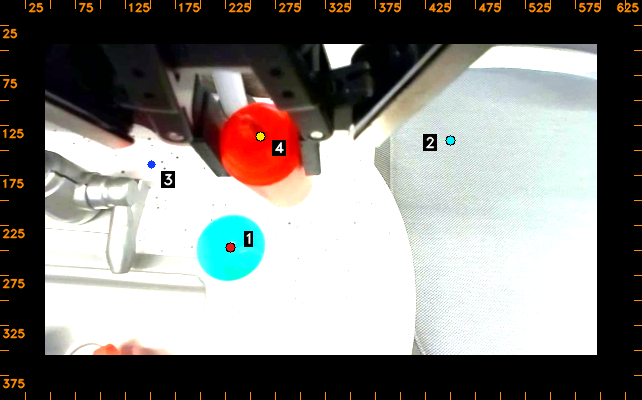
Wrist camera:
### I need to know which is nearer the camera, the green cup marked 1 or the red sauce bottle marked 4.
The red sauce bottle is closest.

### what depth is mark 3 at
The depth is 34.0 centimetres.

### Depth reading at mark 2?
I'd estimate 48.8 centimetres.

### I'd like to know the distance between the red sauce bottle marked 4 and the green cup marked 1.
They're about 12.6 centimetres apart.

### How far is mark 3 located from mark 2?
Somewhere around 36.6 centimetres.

